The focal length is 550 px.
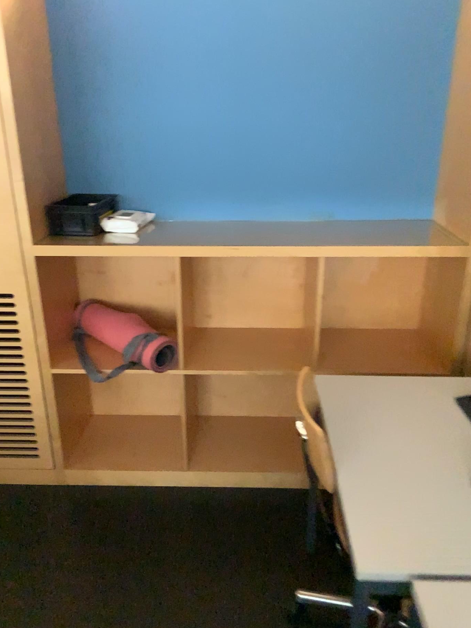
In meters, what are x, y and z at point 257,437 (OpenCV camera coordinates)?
(0.10, 0.58, 2.60)

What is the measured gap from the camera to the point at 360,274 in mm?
2490

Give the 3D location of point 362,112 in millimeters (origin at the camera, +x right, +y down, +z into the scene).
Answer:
(516, -817, 2224)

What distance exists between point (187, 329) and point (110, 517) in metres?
0.83

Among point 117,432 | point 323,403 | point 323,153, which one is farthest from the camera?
point 117,432

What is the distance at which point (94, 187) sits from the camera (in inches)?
93.5

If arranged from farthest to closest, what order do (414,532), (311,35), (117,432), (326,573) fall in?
(117,432)
(311,35)
(326,573)
(414,532)

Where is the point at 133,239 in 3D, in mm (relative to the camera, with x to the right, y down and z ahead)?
(-395, -291, 2120)

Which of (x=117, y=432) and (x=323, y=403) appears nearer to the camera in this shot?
(x=323, y=403)

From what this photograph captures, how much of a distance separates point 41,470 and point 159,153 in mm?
1455

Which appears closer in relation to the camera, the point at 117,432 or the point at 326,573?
the point at 326,573

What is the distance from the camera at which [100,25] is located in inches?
83.7

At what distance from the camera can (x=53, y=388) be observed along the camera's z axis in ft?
7.67

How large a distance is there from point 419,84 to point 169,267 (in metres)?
1.26

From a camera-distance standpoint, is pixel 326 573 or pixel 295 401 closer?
pixel 326 573

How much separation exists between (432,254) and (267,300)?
785 millimetres

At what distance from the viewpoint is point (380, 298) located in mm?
2523

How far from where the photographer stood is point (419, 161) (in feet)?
7.51

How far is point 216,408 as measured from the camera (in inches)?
108

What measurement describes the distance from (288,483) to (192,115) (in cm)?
159

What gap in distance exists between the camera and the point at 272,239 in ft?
7.10

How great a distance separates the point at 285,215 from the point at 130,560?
151cm

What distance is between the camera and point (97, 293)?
254 cm
